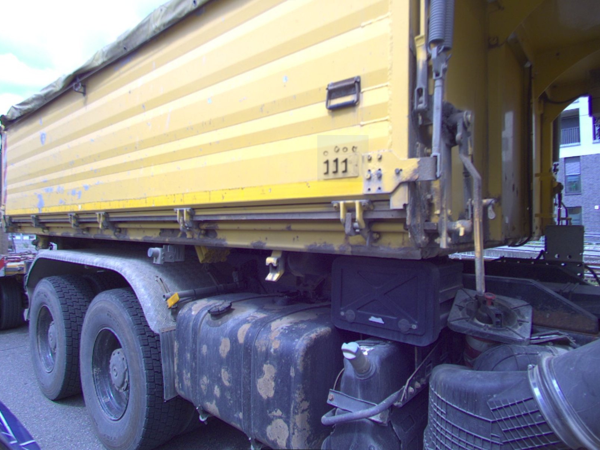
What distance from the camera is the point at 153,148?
1.70 metres

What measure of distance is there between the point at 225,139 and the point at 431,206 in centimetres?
117

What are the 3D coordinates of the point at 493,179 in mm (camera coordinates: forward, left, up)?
(1033, -529, 121)

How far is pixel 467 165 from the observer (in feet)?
4.21

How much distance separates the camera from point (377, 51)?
3.74 feet

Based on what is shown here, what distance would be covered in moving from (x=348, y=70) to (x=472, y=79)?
18.5 inches

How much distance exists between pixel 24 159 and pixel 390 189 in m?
3.71

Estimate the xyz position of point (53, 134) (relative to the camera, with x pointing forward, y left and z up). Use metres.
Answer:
(2.93, 1.95, 0.70)

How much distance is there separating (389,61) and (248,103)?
598 millimetres

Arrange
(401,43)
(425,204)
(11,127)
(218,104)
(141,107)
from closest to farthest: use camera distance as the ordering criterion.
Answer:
(425,204) < (401,43) < (218,104) < (141,107) < (11,127)

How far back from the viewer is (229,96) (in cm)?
148

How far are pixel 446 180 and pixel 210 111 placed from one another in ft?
3.35

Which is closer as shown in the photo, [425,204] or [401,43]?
[425,204]

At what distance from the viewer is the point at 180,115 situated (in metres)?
1.60

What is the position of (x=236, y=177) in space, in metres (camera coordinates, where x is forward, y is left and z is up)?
(1.88, 0.32, 0.23)

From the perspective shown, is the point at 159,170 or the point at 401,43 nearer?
the point at 401,43

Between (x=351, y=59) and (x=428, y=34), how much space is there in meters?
0.25

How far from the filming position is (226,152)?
6.26 ft

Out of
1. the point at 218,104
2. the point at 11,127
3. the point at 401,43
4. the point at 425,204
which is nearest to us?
the point at 425,204

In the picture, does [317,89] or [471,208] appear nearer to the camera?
[471,208]

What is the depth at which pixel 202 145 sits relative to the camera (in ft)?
6.31

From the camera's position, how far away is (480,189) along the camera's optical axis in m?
1.26

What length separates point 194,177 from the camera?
1.90m
